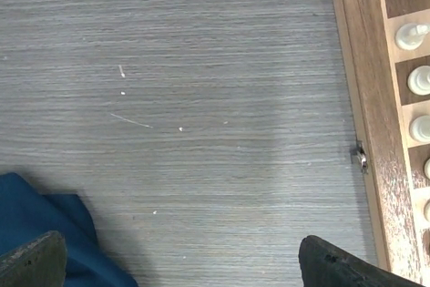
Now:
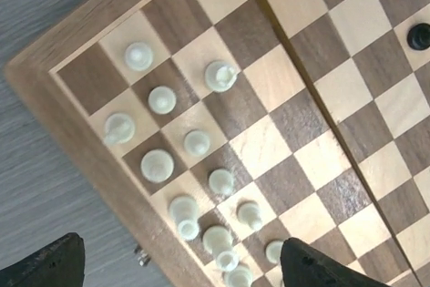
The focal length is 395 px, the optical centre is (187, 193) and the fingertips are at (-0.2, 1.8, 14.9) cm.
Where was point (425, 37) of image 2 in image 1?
out of view
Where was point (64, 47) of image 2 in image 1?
out of view
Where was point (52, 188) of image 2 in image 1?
[307, 75]
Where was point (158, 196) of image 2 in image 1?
[407, 108]
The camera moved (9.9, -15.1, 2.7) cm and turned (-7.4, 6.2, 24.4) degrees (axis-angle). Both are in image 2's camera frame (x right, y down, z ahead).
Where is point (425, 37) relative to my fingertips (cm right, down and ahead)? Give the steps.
In image 1: out of view, so can't triangulate
Estimated depth ≈ 23.1 cm
Right of the camera ≈ 14.1 cm
Down from the camera ≈ -9.2 cm
Offset = (right, down, depth) - fingertips = (14.1, -9.2, 23.1) - (-0.2, 1.8, 14.9) = (14.3, -11.0, 8.2) cm
If I closed now, would that point be between the fingertips? no
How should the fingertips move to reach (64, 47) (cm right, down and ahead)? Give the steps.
In image 1: out of view, so can't triangulate
Estimated depth ≈ 22.2 cm
Right of the camera = (x - centre x) × depth / focal length = (64 - 187) × 22.2 / 395 = -6.9 cm
Down from the camera = (y - centre y) × depth / focal length = (47 - 193) × 22.2 / 395 = -8.2 cm
Offset = (right, down, depth) - fingertips = (-6.9, -8.2, 22.2) - (-0.2, 1.8, 14.9) = (-6.7, -10.0, 7.3) cm
If I closed now, would that point be between the fingertips? no
